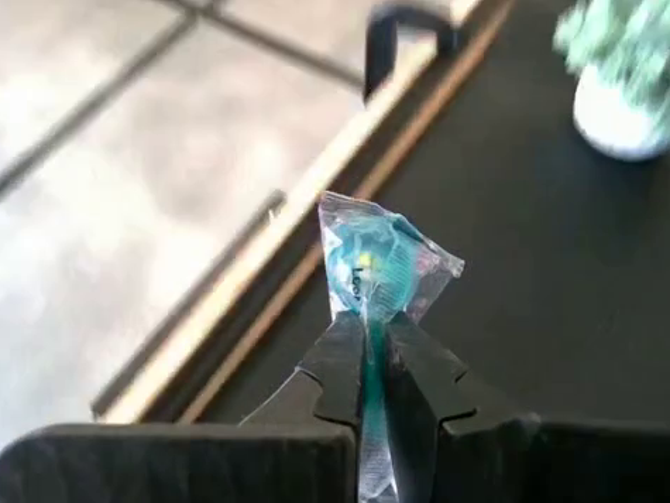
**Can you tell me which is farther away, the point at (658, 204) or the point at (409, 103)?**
Of the point at (658, 204) and the point at (409, 103), the one sitting further away is the point at (409, 103).

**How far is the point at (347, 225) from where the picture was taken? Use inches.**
From the viewpoint of this photo, the point at (347, 225) is 4.5 inches away.

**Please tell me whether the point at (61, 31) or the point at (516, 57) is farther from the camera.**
Of the point at (61, 31) and the point at (516, 57), the camera is farther from the point at (61, 31).

